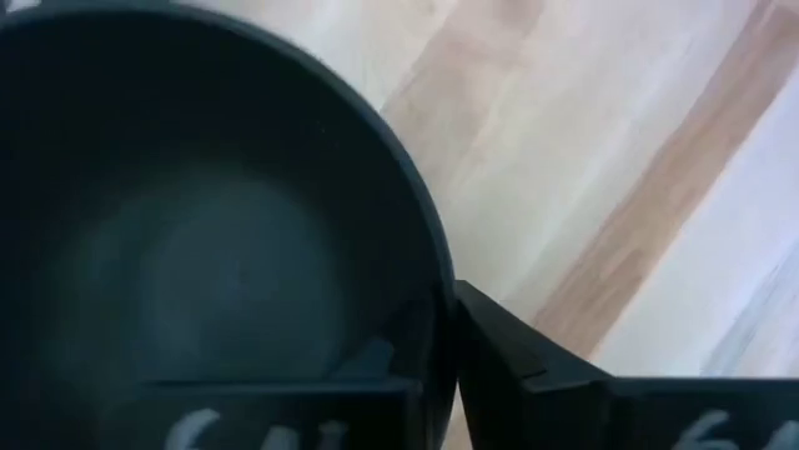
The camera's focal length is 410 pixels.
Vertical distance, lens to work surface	16.5 centimetres
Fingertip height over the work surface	5.6 centimetres
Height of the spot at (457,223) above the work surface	0.0 centimetres
